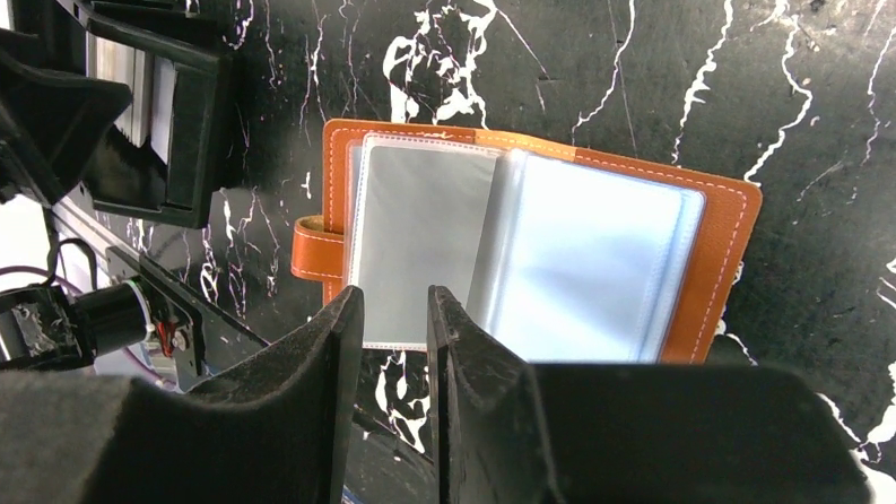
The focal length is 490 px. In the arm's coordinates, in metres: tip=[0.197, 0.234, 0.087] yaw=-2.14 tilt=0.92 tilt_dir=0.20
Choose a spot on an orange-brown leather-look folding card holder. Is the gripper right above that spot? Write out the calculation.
Orange-brown leather-look folding card holder: pixel (734, 198)
Spot straight below the gripper: (499, 251)
Offset right in the image ~ 0.075 m
Offset up in the image ~ 0.029 m
Image right, in the arm's axes = (cos(yaw), sin(yaw)) = (cos(-2.14), sin(-2.14)) = (-0.539, -0.842)
Image up, in the arm's axes = (-sin(yaw), cos(yaw)) = (0.842, -0.539)
Move = offset right * image right + offset up * image up = 0.075 * (-0.539, -0.842) + 0.029 * (0.842, -0.539) = (-0.016, -0.079) m
New position = tip + move = (0.197, 0.234) + (-0.016, -0.079) = (0.181, 0.155) m
Distance to move = sqrt((-0.016)**2 + (-0.079)**2) = 0.081 m
Lined up (within 0.02 m)? 0.081 >= 0.02, so no
